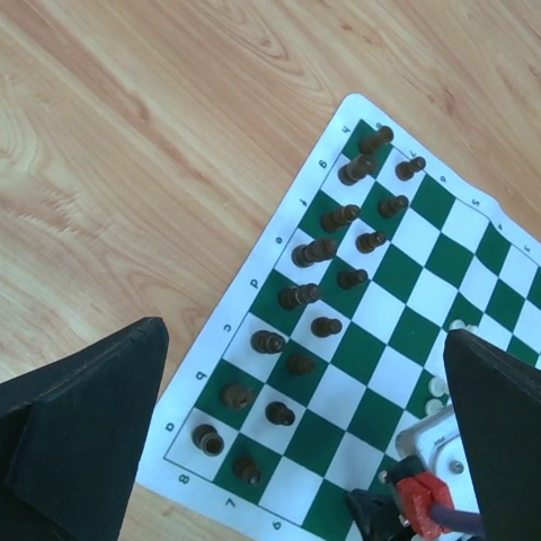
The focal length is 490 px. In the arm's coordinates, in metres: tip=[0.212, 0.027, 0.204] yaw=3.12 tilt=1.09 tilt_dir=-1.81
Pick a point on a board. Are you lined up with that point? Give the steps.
Board: at (463, 271)
Going straight down, the gripper lands at: (192, 347)
Offset right in the image: about 0.229 m
Offset up in the image: about 0.072 m
Image right, in the arm's axes = (cos(yaw), sin(yaw)) = (cos(3.12), sin(3.12)) = (-1.000, 0.022)
Image up, in the arm's axes = (-sin(yaw), cos(yaw)) = (-0.022, -1.000)
Move = offset right * image right + offset up * image up = 0.229 * (-1.000, 0.022) + 0.072 * (-0.022, -1.000) = (-0.231, -0.067) m
Goal = tip + move = (0.212, 0.027) + (-0.231, -0.067) = (-0.019, -0.040) m
Length of the move = sqrt((-0.231)^2 + (-0.067)^2) = 0.241 m
Lined up (within 0.02 m)? 0.241 >= 0.02, so no
